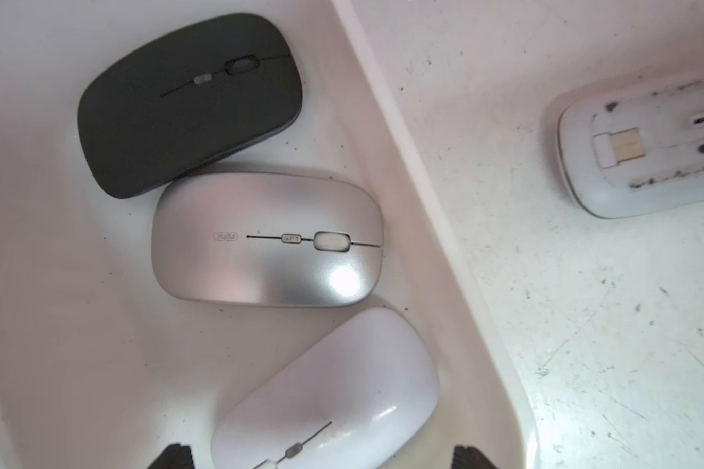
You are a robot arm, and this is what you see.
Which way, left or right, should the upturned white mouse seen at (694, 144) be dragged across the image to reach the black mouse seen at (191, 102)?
left
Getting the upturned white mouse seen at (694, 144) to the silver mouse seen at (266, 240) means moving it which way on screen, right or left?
left
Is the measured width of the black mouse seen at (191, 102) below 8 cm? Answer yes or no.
yes
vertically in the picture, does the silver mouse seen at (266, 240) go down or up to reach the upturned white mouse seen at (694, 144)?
up
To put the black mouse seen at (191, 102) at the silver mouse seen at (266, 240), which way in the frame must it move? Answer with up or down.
down
